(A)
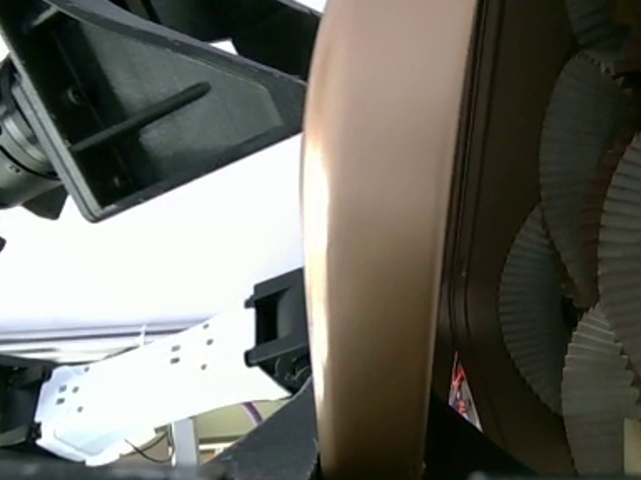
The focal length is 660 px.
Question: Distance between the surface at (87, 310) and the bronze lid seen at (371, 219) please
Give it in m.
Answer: 0.824

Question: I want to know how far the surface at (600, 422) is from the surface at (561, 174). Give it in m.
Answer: 0.096

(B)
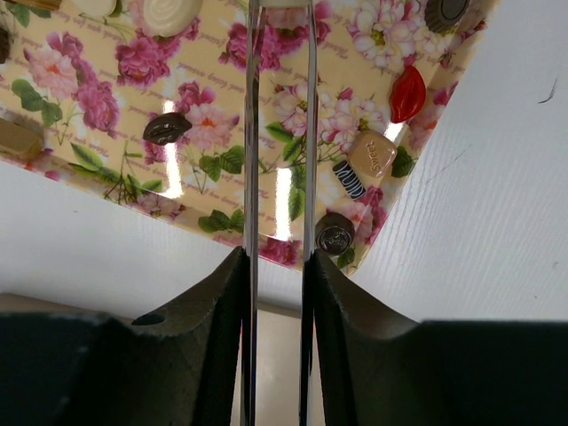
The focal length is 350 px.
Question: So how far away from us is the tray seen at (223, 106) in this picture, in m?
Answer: 0.221

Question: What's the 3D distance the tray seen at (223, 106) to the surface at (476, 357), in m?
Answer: 0.213

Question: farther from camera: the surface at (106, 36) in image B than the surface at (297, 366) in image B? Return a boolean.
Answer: False

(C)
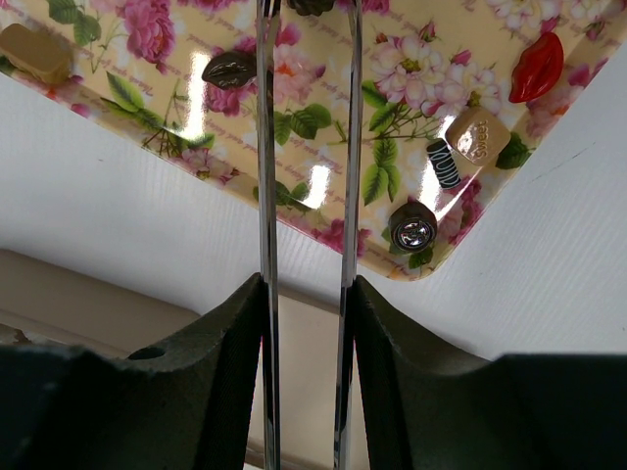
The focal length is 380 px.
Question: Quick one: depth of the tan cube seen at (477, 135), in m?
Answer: 0.195

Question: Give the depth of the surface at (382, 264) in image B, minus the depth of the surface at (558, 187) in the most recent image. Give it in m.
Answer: 0.043

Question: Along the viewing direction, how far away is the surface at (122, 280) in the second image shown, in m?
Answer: 0.286

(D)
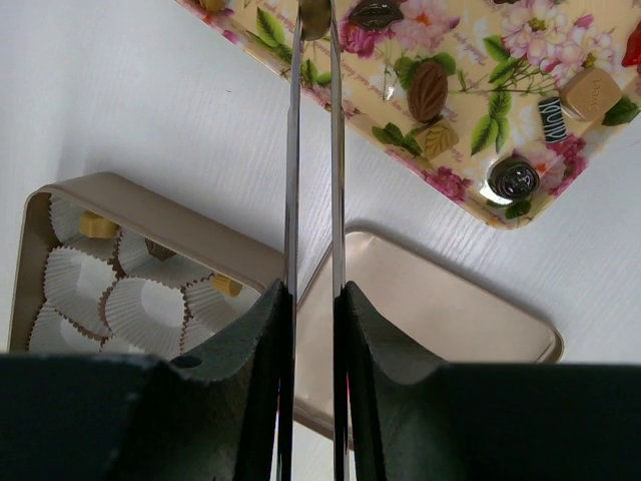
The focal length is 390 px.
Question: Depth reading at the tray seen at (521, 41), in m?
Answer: 0.225

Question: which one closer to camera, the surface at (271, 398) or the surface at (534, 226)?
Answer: surface at (271, 398)

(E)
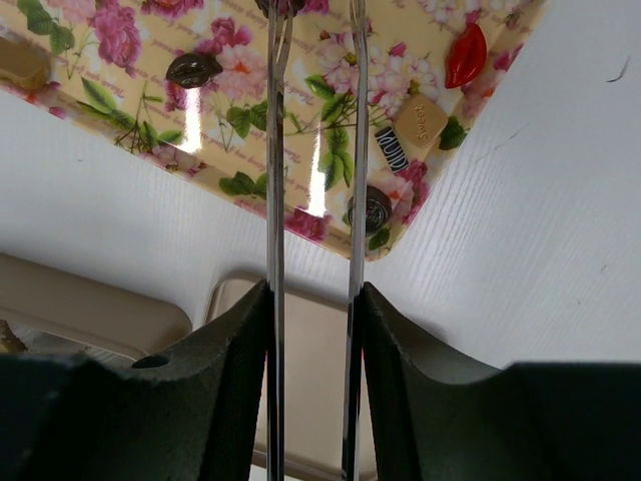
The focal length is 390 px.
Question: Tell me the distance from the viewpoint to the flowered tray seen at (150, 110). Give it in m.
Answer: 0.242

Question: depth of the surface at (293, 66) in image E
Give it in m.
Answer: 0.222

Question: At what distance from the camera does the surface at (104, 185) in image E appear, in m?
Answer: 0.269

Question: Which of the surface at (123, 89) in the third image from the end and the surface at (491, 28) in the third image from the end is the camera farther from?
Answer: surface at (123, 89) in the third image from the end

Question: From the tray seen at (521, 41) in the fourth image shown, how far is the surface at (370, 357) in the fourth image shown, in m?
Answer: 0.230

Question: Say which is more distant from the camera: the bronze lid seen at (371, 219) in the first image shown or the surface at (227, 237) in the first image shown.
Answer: surface at (227, 237) in the first image shown

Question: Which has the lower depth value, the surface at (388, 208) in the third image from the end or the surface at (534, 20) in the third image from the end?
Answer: surface at (534, 20) in the third image from the end

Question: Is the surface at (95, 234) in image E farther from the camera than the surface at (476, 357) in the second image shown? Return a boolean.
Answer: True

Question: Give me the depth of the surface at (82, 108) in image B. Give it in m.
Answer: 0.231

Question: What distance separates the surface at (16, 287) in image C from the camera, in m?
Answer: 0.252

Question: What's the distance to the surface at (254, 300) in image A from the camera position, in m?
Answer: 0.467

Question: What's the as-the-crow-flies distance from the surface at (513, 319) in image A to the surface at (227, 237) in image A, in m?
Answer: 0.538

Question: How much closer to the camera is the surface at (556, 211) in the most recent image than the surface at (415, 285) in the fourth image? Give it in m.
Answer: 0.049

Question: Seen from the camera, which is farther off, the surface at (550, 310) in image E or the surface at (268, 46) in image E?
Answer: surface at (550, 310) in image E

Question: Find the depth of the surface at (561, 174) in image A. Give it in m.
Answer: 0.250

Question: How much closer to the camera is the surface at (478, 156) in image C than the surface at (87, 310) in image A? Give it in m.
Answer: 0.628

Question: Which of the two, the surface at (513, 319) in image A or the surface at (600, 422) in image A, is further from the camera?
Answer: surface at (513, 319) in image A

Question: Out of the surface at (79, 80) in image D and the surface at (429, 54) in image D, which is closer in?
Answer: surface at (429, 54) in image D

